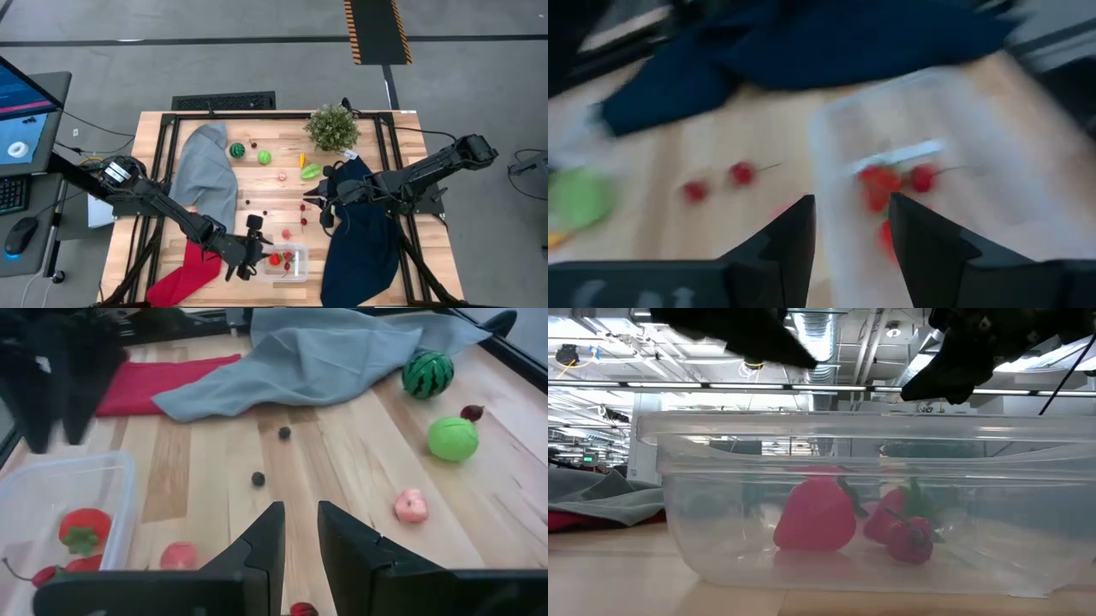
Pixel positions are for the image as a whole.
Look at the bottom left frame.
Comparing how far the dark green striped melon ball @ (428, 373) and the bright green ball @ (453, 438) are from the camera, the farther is the dark green striped melon ball.
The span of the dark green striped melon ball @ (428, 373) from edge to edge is 60 millimeters.
